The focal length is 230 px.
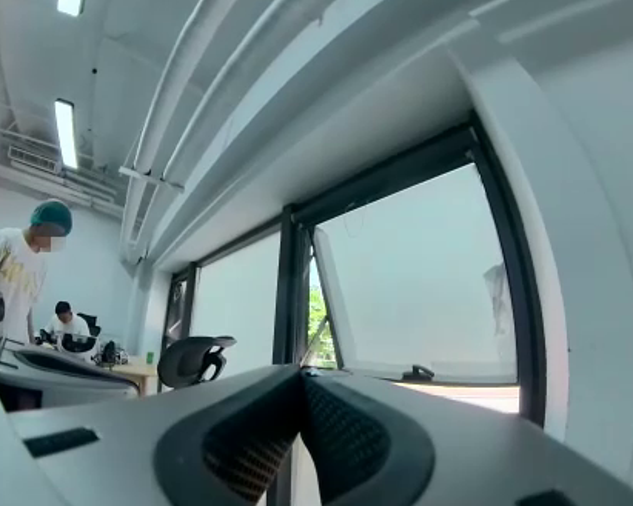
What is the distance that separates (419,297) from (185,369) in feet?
2.734

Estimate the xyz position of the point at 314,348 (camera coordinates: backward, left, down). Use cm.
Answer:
(-105.5, 0.4, 45.0)

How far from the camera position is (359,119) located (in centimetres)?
68.4

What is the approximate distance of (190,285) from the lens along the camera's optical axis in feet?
7.236

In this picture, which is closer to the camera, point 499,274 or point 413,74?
point 413,74

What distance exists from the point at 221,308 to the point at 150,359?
2.375 ft

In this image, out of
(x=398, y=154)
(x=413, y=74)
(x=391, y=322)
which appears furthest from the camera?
(x=391, y=322)

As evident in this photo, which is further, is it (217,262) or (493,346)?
(217,262)

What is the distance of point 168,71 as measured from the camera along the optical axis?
0.654m

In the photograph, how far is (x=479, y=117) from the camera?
57.3 cm

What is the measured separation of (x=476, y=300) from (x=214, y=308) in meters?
1.839

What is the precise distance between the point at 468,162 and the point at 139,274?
12.745 ft

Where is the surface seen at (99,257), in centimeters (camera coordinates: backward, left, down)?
(-279.7, 337.8, 9.1)

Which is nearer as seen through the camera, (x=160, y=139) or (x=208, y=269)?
(x=160, y=139)

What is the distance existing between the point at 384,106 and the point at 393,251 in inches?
21.36

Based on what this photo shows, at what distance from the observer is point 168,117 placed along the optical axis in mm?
866

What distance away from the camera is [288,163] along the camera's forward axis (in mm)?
892

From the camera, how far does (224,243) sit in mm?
1732

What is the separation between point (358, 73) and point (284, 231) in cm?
76.2

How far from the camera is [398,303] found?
928 millimetres

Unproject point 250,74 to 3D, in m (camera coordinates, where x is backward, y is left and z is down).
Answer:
(-0.695, 0.231, -0.646)

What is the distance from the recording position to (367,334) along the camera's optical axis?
102.8 cm

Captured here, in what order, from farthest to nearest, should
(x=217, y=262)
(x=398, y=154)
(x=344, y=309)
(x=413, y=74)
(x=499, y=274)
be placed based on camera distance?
(x=217, y=262) > (x=344, y=309) > (x=398, y=154) > (x=499, y=274) > (x=413, y=74)
